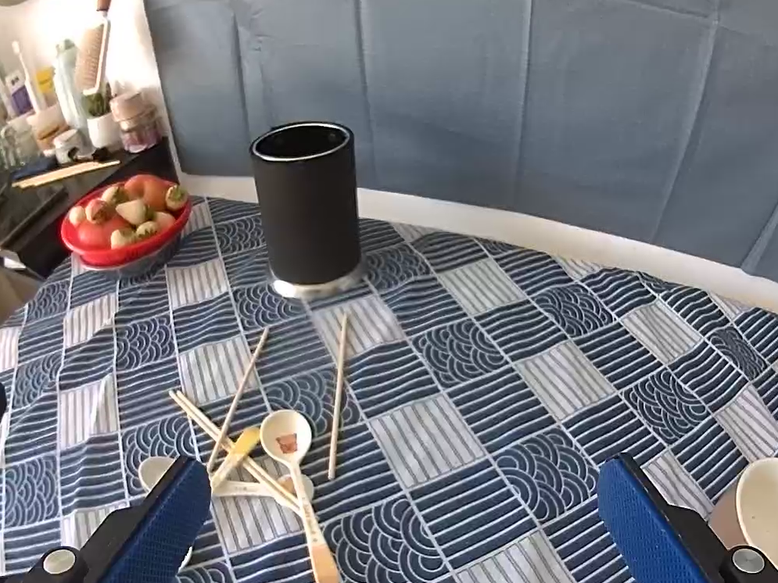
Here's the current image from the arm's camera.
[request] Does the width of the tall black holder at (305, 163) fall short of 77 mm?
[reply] No
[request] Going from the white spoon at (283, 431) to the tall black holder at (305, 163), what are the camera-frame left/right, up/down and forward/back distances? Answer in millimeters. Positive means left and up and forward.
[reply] (-10, 235, 33)
